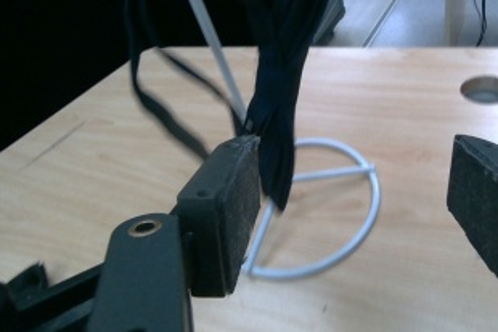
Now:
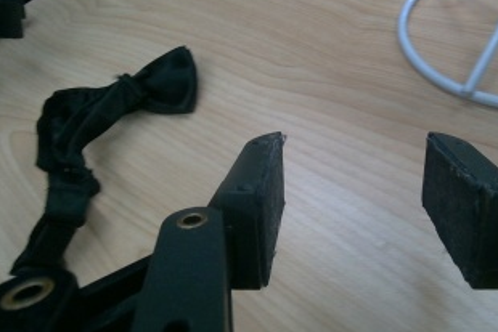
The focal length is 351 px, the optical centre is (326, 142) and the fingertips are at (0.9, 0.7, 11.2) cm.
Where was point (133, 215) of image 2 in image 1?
out of view
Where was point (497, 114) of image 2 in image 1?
[271, 285]
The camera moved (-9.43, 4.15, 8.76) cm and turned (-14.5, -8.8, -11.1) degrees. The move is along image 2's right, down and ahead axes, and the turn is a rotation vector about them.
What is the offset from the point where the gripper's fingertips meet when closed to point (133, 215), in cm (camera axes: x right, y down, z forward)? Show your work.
Same point in image 1: out of view, so can't triangulate
Depth by eye ≈ 16.9 cm
Right of the camera = (x − centre x) × depth / focal length = (133 − 326) × 16.9 / 351 = -9.3 cm
Down from the camera = (y − centre y) × depth / focal length = (215 − 142) × 16.9 / 351 = 3.5 cm
From the fingertips = (right, down, depth) − fingertips = (-9.3, 3.5, 16.9) − (0.9, 0.7, 11.2) = (-10.2, 2.8, 5.7) cm
Between the fingers? no
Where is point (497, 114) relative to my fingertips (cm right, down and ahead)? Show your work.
Same point in image 1: (271, 285)
Lens distortion: small
With the camera's turn undone = (271, 285) rotated by (14.5, 8.8, 11.1) degrees = (311, 181)
Disparity in x = 311 − 497 = -186 px
Pixels from centre = 311 − 326 = -15 px
Depth = (focal length × move right − pixels from centre × move ahead) / disparity = (351 × (-9.43) − (-15) × 8.76) / (-186) = (-3309.93 − (-131.4)) / (-186) = -3178.53 / (-186) = 17.1 cm
Right of the camera = (x − centre x) × depth / focal length = (497 − 326) × 17.1 / 351 = 8.3 cm
Down from the camera = (y − centre y) × depth / focal length = (114 − 142) × 17.1 / 351 = -1.4 cm
From the fingertips = (right, down, depth) − fingertips = (8.3, -1.4, 17.1) − (0.9, 0.7, 11.2) = (7.4, -2.1, 5.9) cm
Between the fingers? no
